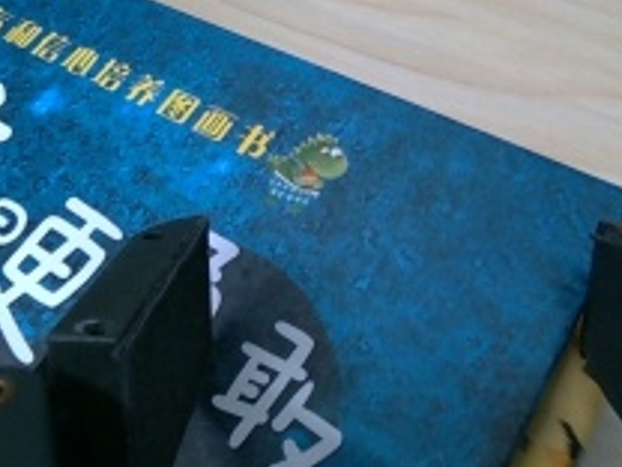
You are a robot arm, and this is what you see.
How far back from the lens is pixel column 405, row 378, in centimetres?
approximately 10.3 centimetres
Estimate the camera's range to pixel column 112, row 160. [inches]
approximately 5.0 inches
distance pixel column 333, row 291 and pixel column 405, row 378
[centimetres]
approximately 1.9 centimetres
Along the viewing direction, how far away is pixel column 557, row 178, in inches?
approximately 4.3 inches
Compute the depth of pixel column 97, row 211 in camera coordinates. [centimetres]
approximately 12.3 centimetres
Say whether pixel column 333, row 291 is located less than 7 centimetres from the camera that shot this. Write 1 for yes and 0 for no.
0
